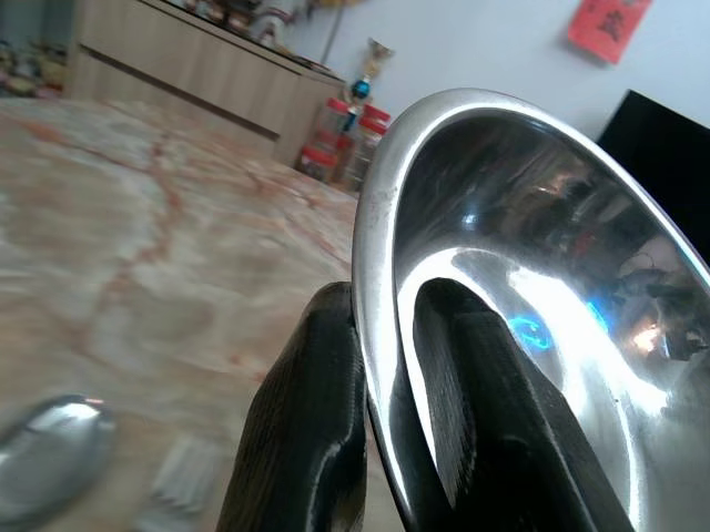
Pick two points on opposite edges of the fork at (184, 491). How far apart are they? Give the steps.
Physical size ≈ 2.4 cm
Endpoints: (156, 478), (204, 501)
Size in the image = sqrt((204 - 156)^2 + (501 - 478)^2) = 53 px
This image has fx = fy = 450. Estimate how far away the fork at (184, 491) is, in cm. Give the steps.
Distance = focal length * physical size / size in the image = 450 * 2.4 / 53 = 20.4 cm
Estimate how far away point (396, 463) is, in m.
0.066
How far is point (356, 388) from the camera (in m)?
0.063
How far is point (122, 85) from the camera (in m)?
1.139
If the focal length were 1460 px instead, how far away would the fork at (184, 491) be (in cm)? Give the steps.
Distance = focal length * physical size / size in the image = 1460 * 2.4 / 53 = 66.1 cm
